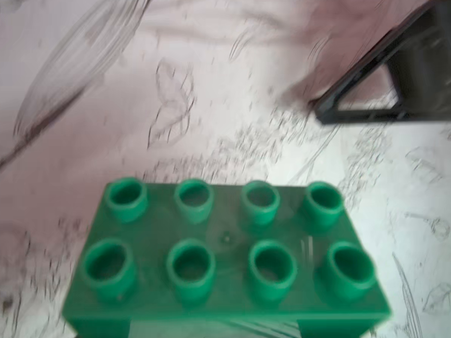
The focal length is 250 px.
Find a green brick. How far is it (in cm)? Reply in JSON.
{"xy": [153, 241], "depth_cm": 5.9}
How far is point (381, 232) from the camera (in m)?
0.230
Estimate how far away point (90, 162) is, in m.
0.183
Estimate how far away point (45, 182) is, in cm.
17.6
